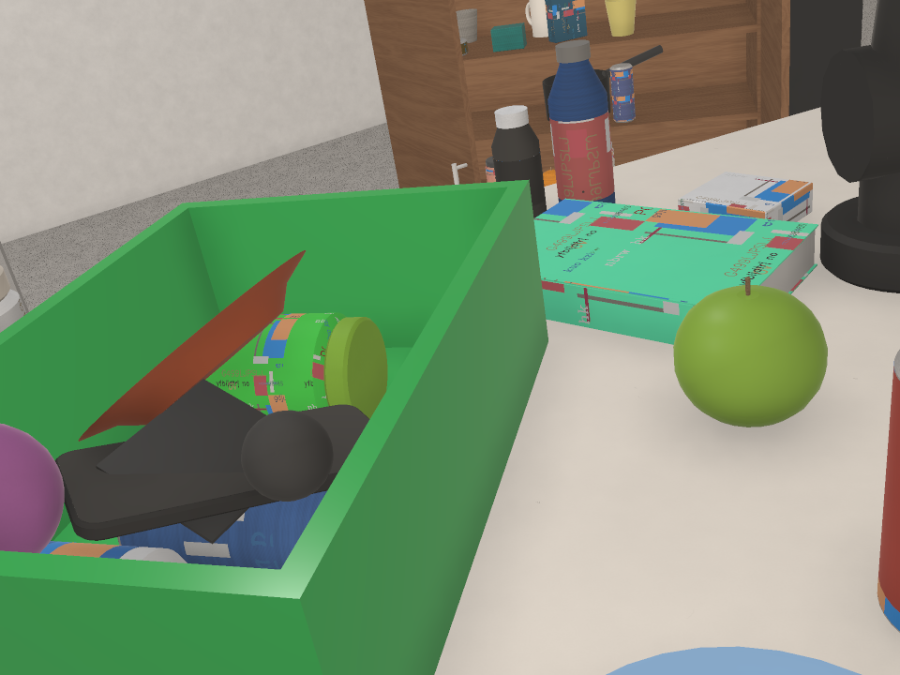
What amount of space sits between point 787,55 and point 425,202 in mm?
1303

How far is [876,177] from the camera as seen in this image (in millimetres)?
628

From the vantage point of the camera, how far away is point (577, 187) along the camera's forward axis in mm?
844

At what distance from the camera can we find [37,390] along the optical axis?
0.517 m

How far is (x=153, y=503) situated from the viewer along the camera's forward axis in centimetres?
39.5

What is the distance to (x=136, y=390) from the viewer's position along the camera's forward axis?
413 mm

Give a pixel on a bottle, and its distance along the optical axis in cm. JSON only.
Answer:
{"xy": [580, 127], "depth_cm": 81.6}

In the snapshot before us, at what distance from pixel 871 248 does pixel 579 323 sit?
0.670 ft

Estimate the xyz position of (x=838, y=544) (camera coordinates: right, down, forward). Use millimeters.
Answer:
(182, 97, 432)

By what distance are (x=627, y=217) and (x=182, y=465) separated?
45.0 cm

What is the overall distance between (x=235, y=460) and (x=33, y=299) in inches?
113.16

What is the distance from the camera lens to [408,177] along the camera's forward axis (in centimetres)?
233.3

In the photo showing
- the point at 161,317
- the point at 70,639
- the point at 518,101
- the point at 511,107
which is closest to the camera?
the point at 70,639

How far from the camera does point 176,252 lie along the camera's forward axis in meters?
0.648

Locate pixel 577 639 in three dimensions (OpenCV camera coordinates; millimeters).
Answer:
(56, 133, 405)

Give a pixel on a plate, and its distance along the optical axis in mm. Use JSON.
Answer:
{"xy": [201, 352], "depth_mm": 426}

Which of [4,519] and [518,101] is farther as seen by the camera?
[518,101]

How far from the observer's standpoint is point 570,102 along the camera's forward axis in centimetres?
80.8

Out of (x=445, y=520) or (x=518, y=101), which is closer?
(x=445, y=520)
